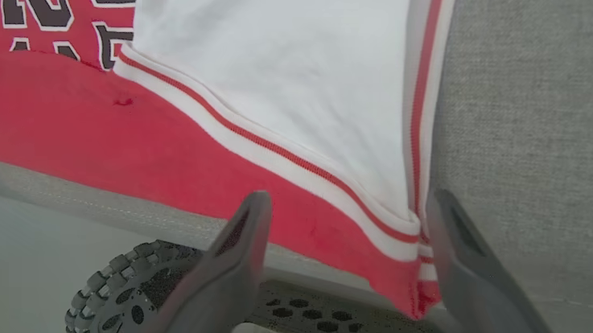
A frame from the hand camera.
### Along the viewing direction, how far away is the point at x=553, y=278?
About 12.0 centimetres

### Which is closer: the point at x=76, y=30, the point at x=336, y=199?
The point at x=336, y=199

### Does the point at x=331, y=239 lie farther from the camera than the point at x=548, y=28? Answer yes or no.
Yes

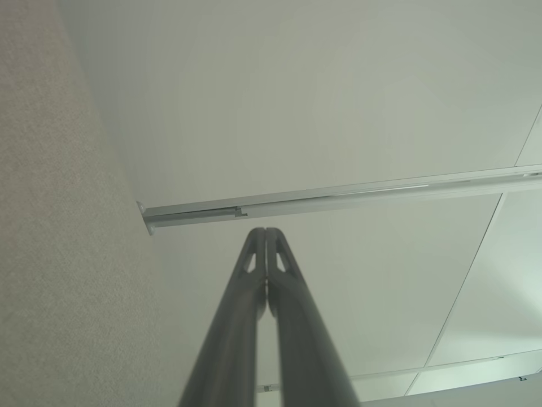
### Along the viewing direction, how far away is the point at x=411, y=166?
About 55.1 centimetres

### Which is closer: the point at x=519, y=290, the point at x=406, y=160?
The point at x=406, y=160

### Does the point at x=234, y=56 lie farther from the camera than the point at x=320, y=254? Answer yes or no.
No

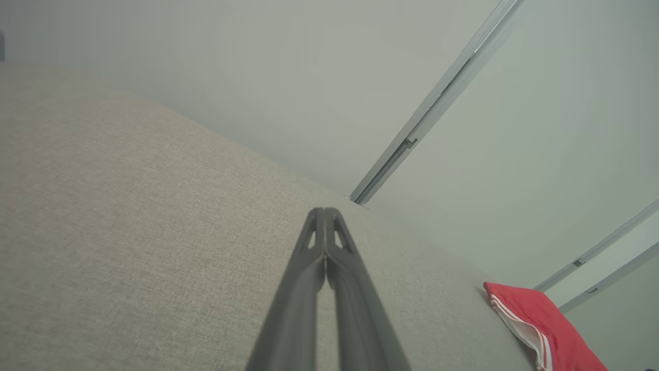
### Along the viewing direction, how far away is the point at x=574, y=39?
About 59.6 centimetres

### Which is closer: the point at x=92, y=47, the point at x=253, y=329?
The point at x=253, y=329

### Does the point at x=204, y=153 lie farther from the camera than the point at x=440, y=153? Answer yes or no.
No

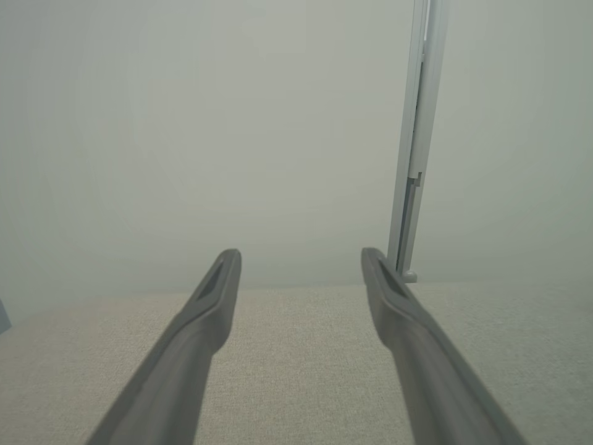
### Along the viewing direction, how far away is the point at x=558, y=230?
About 76.7 centimetres

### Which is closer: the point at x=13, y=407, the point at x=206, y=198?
The point at x=13, y=407

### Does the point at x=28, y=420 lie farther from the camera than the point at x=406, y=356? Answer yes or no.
Yes

